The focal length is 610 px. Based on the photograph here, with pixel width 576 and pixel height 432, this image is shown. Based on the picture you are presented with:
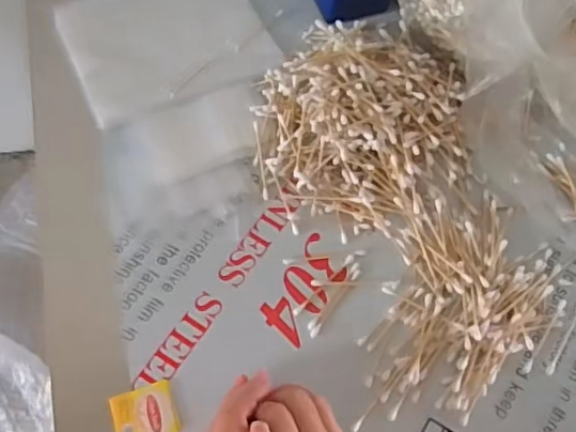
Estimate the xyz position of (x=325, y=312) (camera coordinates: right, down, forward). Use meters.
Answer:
(0.030, 0.080, 0.501)

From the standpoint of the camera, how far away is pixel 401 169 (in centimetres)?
52.9

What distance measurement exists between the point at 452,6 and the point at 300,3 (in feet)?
0.535

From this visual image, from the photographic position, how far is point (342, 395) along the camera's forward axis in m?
0.472

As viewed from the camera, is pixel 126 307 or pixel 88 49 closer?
pixel 126 307

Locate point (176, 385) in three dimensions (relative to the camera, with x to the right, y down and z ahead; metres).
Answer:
(-0.087, 0.131, 0.465)

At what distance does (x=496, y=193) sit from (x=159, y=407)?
1.141ft

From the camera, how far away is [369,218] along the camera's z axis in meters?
0.536

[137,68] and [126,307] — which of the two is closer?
[126,307]

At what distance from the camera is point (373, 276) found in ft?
1.693

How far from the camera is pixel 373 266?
0.521 meters

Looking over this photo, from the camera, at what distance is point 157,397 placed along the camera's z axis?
1.501ft

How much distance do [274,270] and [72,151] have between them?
0.211 meters

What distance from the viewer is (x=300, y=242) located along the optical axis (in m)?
0.529

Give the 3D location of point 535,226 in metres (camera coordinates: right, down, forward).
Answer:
(0.219, 0.009, 0.547)

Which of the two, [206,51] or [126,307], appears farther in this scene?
[206,51]

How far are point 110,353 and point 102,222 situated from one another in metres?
0.112

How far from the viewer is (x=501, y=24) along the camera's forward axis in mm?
507

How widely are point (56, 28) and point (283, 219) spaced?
297 mm

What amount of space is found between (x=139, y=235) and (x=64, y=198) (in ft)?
0.238

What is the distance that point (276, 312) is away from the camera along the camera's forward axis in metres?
0.500
